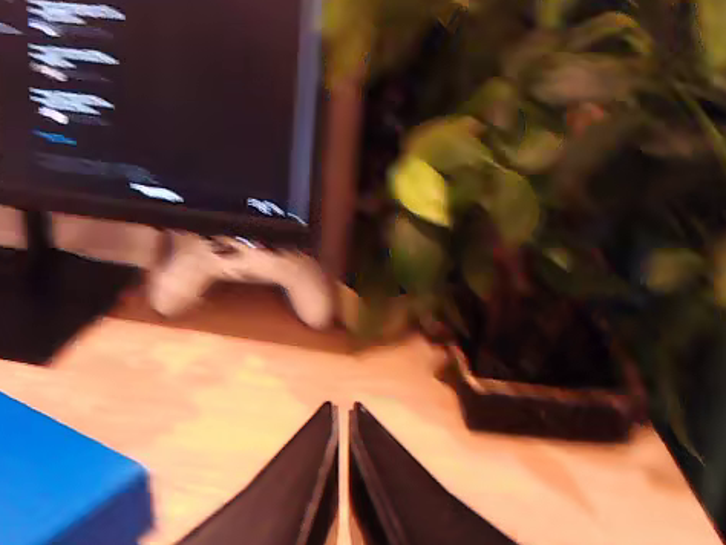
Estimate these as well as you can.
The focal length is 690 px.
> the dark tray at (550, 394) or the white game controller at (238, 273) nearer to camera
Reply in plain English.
Should be the dark tray.
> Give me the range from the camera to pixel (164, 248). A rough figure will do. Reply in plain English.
About 0.65 meters.
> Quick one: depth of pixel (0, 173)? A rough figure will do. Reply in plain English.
Roughly 0.50 meters from the viewpoint.
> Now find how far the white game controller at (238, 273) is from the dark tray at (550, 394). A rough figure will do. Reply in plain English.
About 0.29 meters apart.
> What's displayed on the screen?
Light, blurry lines of text on a dark background
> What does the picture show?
A blurry view of a wooden desk with a monitor, a white game controller, a leafy plant in a dark pot and the corner of a blue object, with dark gripper fingers in front.
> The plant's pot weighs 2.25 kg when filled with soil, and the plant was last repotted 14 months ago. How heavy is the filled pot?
2.25 kg
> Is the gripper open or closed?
The gripper is almost fully closed, with just a thin gap between its fingers.
